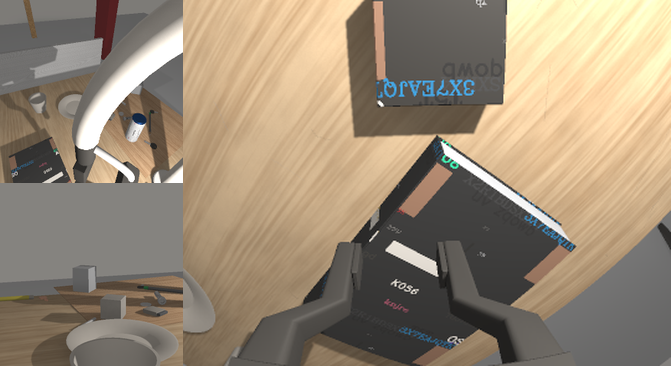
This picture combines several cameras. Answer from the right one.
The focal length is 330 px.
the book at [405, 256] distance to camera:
25.7 cm
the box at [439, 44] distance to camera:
18.6 cm
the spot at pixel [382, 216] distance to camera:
25.3 cm
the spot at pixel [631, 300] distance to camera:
188.5 cm
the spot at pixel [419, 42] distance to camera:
18.4 cm
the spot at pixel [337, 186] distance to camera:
26.1 cm
